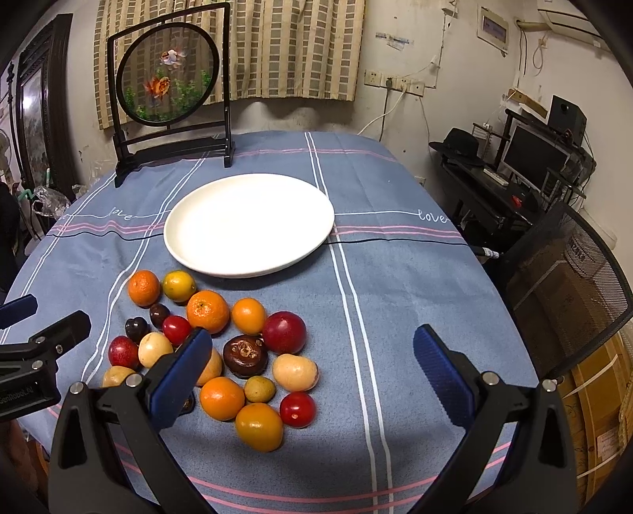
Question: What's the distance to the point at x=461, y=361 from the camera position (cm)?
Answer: 7.3 cm or so.

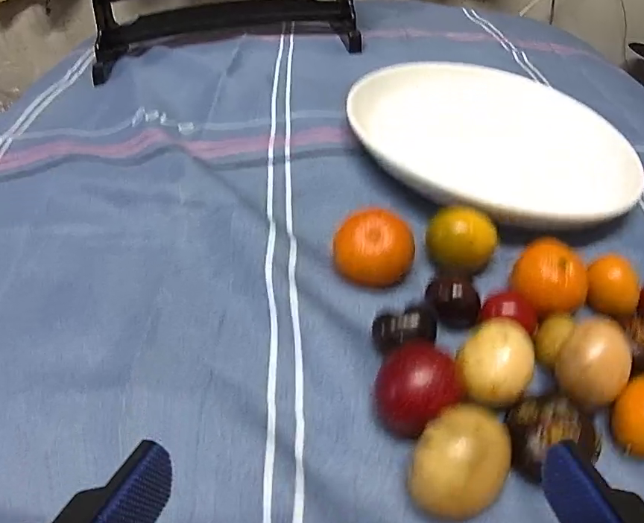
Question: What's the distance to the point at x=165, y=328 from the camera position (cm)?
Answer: 23.6 cm or so.

